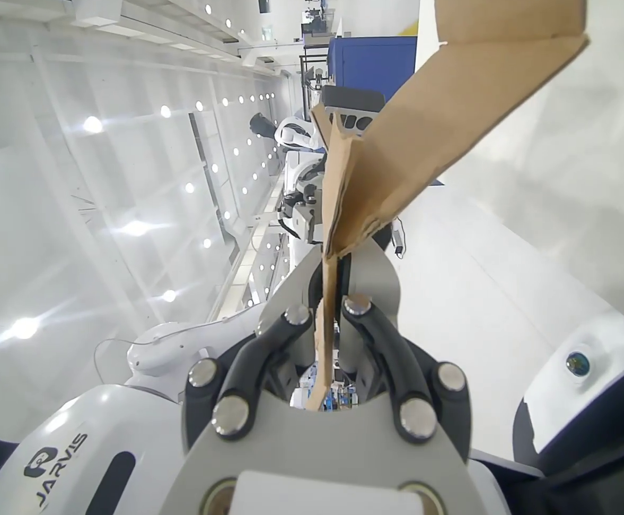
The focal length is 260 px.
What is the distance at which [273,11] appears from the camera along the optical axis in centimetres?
550.2

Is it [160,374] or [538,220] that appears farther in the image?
[160,374]

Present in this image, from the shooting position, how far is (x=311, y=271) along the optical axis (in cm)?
10.8

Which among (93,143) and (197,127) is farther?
(197,127)

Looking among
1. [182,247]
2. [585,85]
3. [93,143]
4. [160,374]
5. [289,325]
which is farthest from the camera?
[182,247]

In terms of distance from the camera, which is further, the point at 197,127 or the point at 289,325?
the point at 197,127

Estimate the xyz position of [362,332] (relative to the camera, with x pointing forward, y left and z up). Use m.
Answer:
(0.082, -0.018, -0.024)

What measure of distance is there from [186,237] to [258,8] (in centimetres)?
576.5

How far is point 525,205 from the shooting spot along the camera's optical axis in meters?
0.234

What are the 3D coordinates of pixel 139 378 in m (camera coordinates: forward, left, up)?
(0.439, 0.292, -0.207)

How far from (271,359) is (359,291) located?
41 mm

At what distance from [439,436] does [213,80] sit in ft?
25.038

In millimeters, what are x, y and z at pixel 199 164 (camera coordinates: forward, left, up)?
(5529, 2441, 2094)

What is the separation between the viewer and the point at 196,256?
212.16 inches

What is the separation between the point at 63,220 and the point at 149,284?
1575 mm

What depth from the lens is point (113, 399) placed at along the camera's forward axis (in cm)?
32.3

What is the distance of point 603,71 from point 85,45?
5.548m

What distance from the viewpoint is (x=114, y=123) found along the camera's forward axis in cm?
378.9

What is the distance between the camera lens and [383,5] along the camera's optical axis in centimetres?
247.1

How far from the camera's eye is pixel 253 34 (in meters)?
5.899

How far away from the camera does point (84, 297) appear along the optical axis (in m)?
3.465

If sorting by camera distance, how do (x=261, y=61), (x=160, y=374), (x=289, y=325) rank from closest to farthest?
(x=289, y=325), (x=160, y=374), (x=261, y=61)

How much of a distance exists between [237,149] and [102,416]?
23.556 feet
